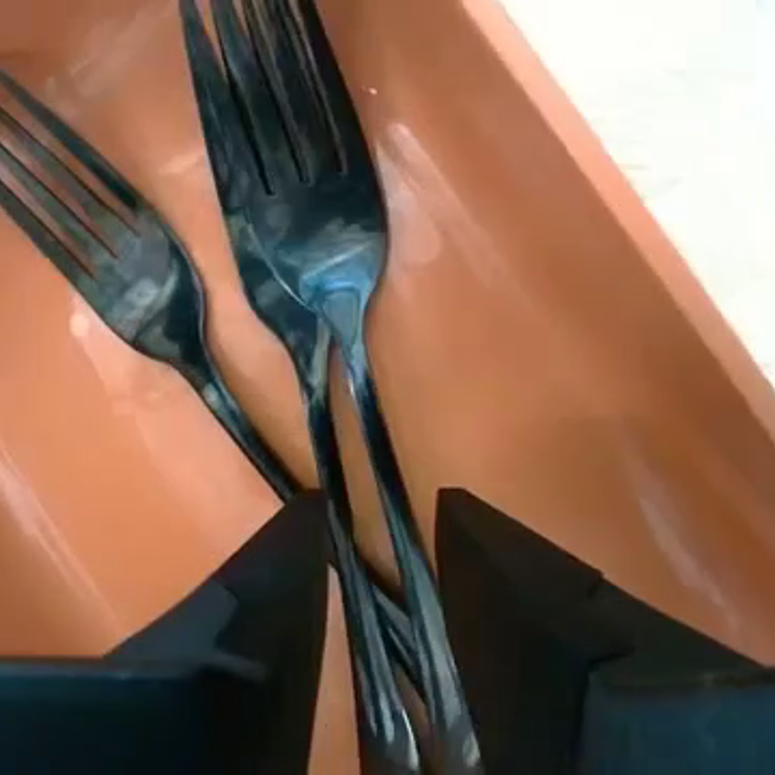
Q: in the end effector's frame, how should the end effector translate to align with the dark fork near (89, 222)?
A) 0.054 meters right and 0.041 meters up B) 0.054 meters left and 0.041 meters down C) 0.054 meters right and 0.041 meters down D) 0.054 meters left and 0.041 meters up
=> D)
